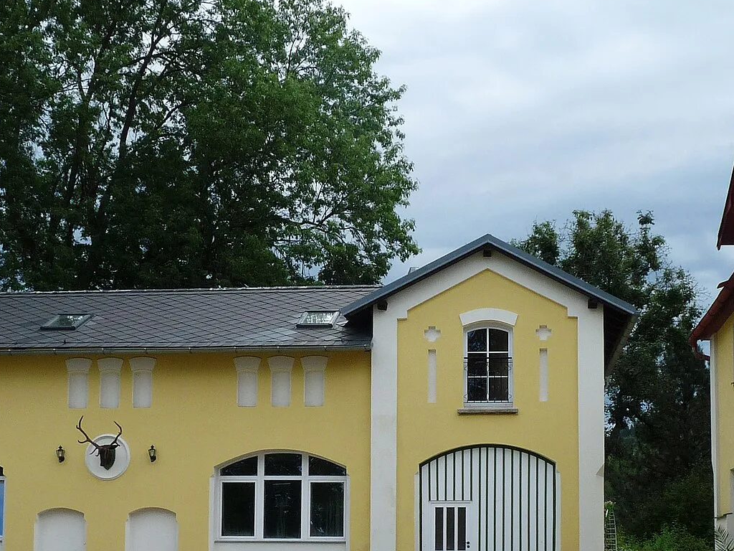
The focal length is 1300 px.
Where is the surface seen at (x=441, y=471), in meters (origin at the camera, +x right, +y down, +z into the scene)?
(1.25, 3.27, 21.49)

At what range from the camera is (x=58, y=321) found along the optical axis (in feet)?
76.6

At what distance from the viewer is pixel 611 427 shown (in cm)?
3976

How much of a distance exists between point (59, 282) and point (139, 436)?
1109 centimetres

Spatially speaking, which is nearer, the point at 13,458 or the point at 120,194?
the point at 13,458

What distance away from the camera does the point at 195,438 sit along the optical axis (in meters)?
22.0

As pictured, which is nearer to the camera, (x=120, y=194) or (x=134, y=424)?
(x=134, y=424)

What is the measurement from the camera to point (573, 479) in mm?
21158

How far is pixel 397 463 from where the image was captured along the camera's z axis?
21.5 metres

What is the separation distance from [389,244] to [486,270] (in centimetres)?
1455

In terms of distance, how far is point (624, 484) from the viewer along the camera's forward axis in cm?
3761

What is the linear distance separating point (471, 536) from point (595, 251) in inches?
747

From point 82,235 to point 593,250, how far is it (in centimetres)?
1492

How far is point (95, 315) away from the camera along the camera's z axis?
23904 millimetres

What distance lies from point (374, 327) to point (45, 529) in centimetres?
669

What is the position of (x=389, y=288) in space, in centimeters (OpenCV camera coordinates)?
(37, 21, 2159)

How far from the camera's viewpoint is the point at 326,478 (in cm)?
2185

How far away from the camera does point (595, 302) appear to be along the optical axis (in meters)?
21.7

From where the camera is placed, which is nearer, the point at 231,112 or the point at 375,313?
the point at 375,313

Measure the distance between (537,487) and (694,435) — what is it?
701 inches

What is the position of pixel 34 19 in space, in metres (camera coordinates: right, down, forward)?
(-8.79, -6.75, 34.79)
